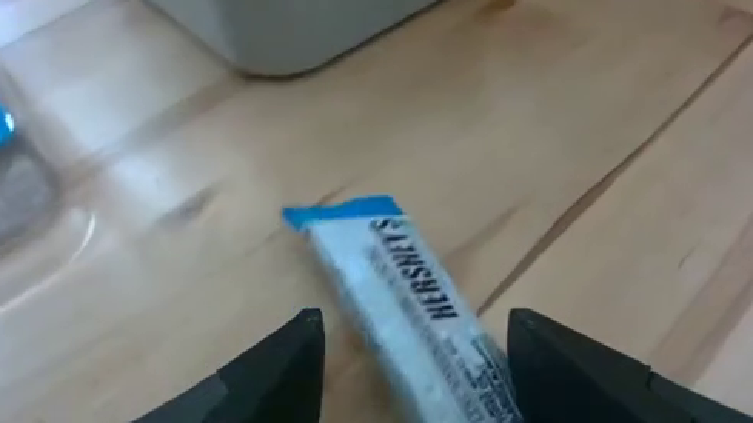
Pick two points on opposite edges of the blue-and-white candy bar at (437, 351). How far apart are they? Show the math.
Real size: about 2.3 cm
Opposite edges: (388, 380), (480, 326)
Size in pixels = sqrt((480 - 388)^2 + (380 - 326)^2) = 107 px
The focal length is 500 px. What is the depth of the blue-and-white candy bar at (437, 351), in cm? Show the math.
Depth = focal length * real size / size in pixels = 500 * 2.3 / 107 = 10.7 cm
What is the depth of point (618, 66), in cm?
17.1
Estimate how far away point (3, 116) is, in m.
0.168
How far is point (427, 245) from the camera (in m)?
0.134
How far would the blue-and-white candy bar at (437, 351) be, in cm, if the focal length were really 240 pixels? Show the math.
Depth = focal length * real size / size in pixels = 240 * 2.3 / 107 = 5.2 cm
